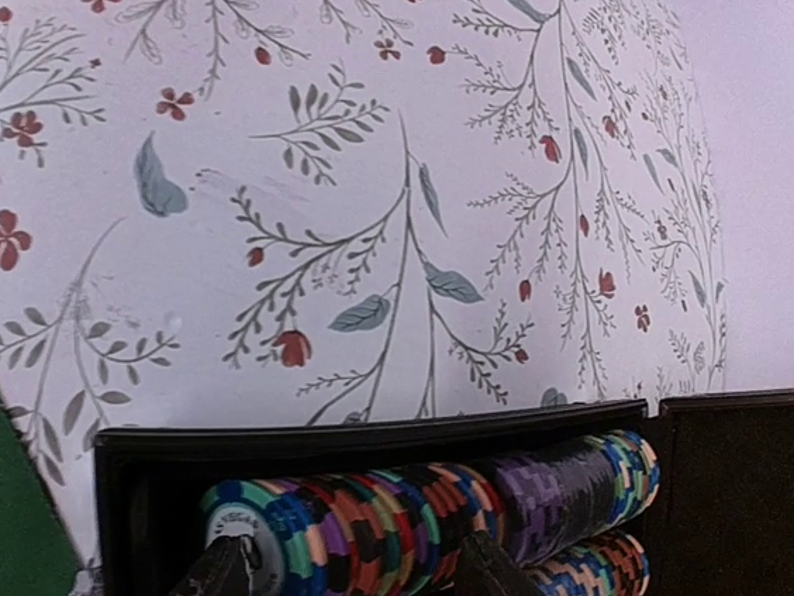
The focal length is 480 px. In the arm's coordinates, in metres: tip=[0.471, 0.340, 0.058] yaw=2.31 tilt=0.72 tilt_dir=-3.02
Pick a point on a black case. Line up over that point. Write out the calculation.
Black case: pixel (714, 533)
Spot straight below the gripper: (332, 543)
Gap right in the image ≈ 0.168 m
Gap up in the image ≈ -0.040 m (as if seen from straight overhead; perspective puts the point's pixel above the landing spot)
Image right, in the arm's axes = (cos(yaw), sin(yaw)) = (cos(2.31), sin(2.31)) = (-0.674, 0.739)
Image up, in the arm's axes = (-sin(yaw), cos(yaw)) = (-0.739, -0.674)
Move = gap right × image right + gap up × image up = 0.168 × (-0.674, 0.739) + (-0.040) × (-0.739, -0.674) = (-0.084, 0.151) m
Target = tip + move = (0.471, 0.340) + (-0.084, 0.151) = (0.387, 0.491) m
Length of the move = √((-0.084)² + 0.151²) = 0.173 m
Already lined up (within 0.02 m)? 0.173 ≥ 0.02, so no
